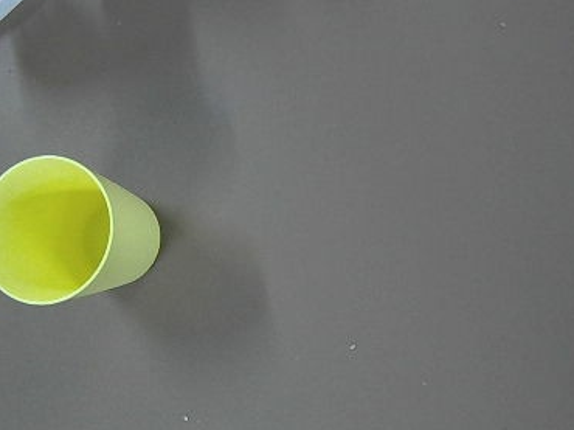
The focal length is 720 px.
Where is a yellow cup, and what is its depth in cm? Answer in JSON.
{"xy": [61, 228], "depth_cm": 42.5}
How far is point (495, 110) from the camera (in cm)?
41.7
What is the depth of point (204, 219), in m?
0.439
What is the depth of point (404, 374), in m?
0.408
